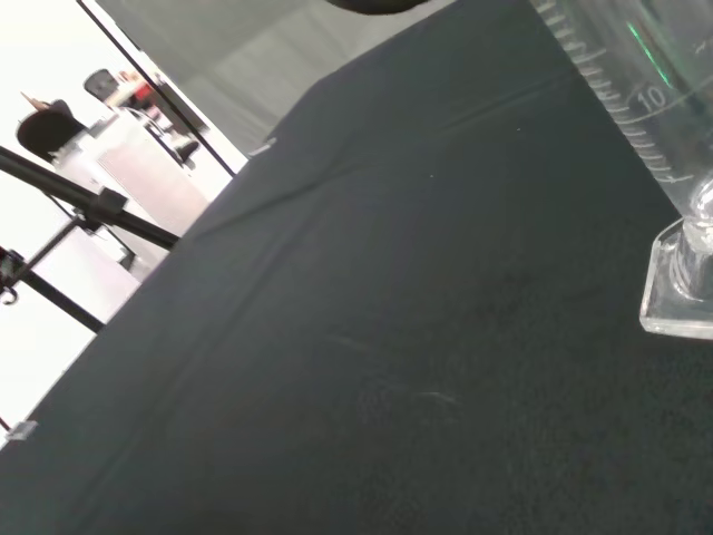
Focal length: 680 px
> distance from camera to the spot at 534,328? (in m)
0.281 m
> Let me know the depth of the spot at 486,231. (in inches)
14.3 in
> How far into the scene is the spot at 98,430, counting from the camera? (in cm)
49.2 cm
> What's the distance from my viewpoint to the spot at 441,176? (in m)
0.454 m
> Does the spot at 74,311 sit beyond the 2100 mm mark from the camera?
No
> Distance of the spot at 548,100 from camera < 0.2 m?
No
